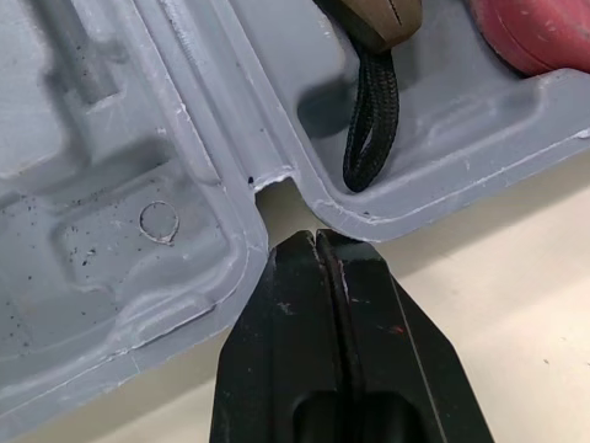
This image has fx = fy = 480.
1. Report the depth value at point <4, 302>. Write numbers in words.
One hundred one millimetres.
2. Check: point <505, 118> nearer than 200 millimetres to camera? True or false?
True.
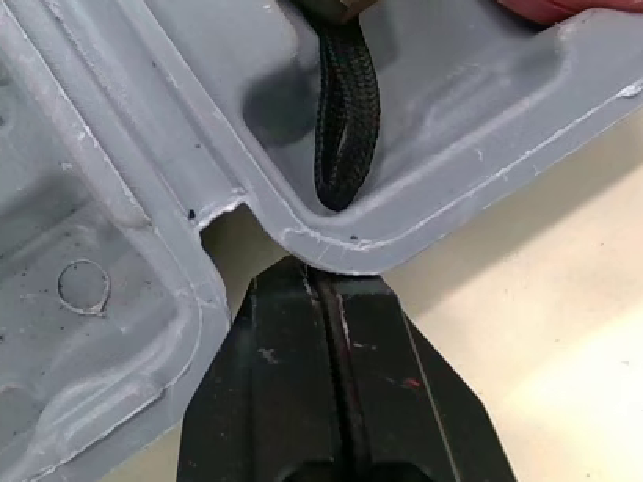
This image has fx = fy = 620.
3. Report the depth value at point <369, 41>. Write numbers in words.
One hundred nine millimetres.
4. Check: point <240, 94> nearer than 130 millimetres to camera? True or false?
True.
